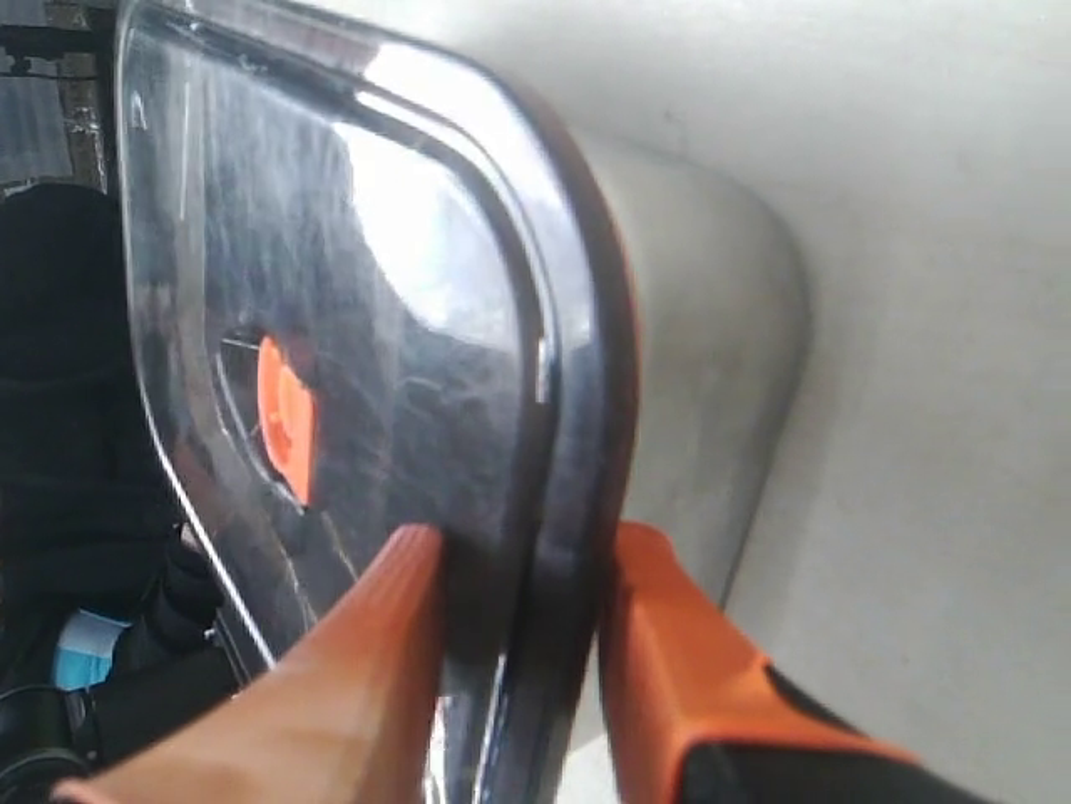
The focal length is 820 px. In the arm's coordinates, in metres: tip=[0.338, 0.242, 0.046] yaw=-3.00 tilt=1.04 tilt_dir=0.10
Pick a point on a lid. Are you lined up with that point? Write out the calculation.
Lid: at (466, 334)
Where the gripper would land if lowered vertically: (837, 489)
Offset right in the picture ≈ -0.002 m
Offset up in the picture ≈ 0.039 m
Picture right, in the arm's axes = (cos(yaw), sin(yaw)) = (cos(-3.00), sin(-3.00)) = (-0.990, -0.141)
Picture up, in the arm's axes = (-sin(yaw), cos(yaw)) = (0.141, -0.990)
Move = offset right × picture right + offset up × picture up = -0.002 × (-0.990, -0.141) + 0.039 × (0.141, -0.990) = (0.007, -0.038) m
New position = tip + move = (0.338, 0.242) + (0.007, -0.038) = (0.345, 0.204) m
Length of the move = √(0.007² + (-0.038)²) = 0.039 m
Lined up (within 0.02 m)? 0.039 ≥ 0.02, so no
